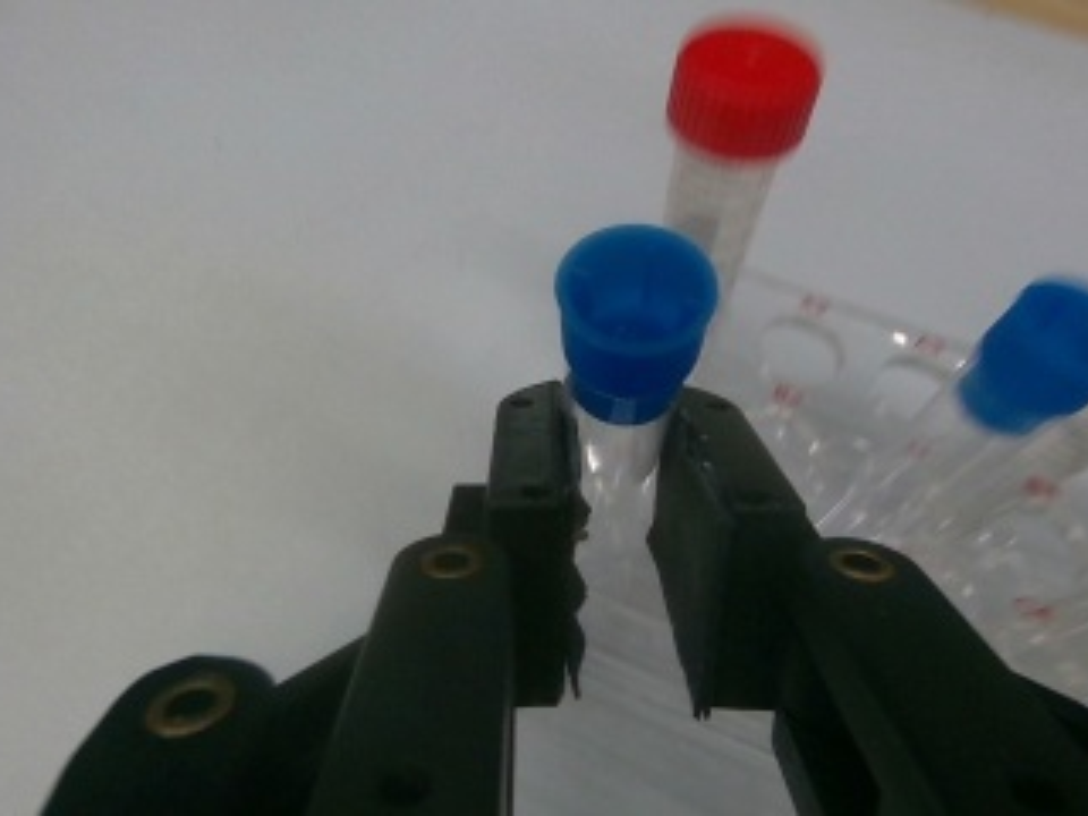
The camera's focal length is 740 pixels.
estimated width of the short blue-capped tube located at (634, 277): 13 mm
